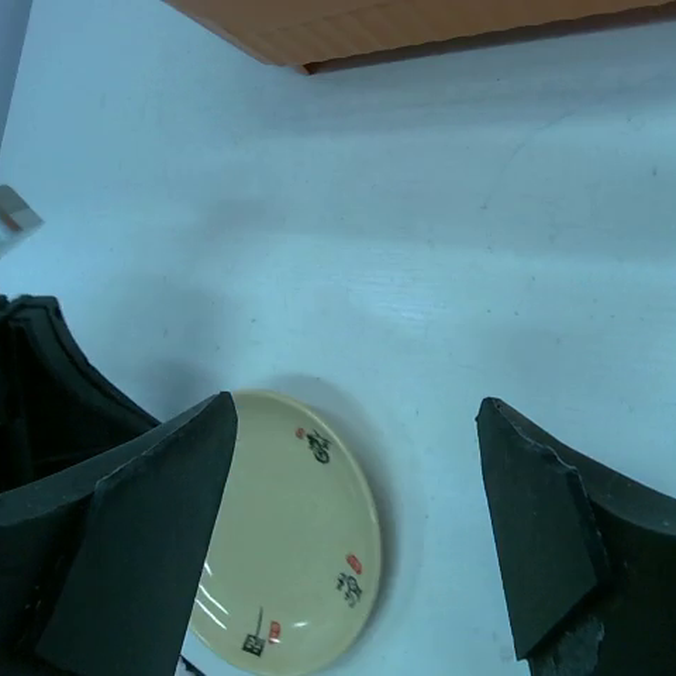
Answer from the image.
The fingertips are 11.9 centimetres off the work surface.
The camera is 23.7 centimetres above the work surface.
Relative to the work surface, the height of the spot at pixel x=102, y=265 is 0.0 centimetres.
